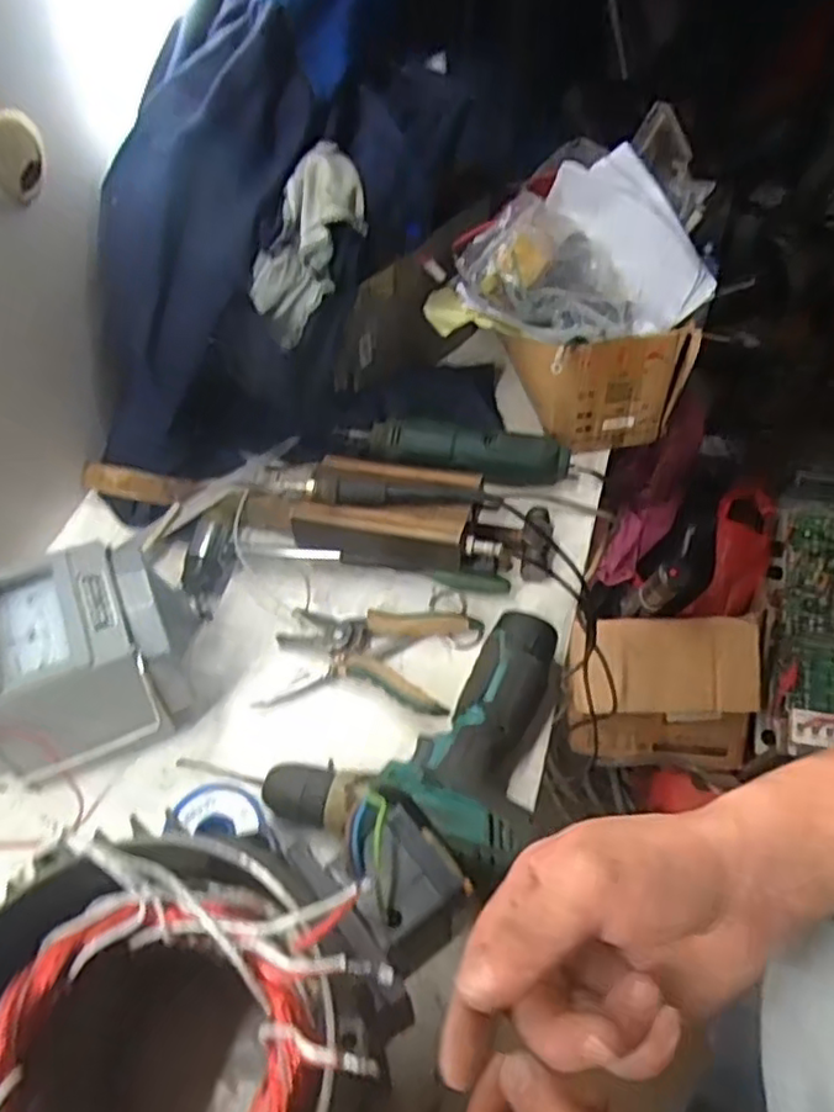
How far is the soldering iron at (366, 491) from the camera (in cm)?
62.8
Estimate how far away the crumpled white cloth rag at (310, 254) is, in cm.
60.8
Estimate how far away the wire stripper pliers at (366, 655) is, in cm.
61.7
